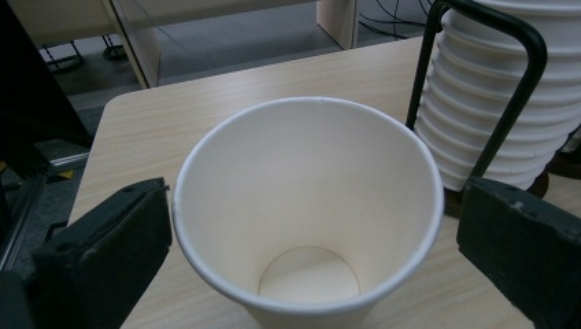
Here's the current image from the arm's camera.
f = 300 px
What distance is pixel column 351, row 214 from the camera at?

0.153 metres.

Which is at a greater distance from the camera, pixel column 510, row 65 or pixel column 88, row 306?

Pixel column 510, row 65.

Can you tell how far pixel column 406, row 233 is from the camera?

0.110 metres.

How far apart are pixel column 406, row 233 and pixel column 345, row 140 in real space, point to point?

0.045 metres.

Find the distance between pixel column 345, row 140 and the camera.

0.130 metres.

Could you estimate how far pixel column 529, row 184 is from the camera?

0.195 metres.

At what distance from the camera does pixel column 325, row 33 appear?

1.944 metres.

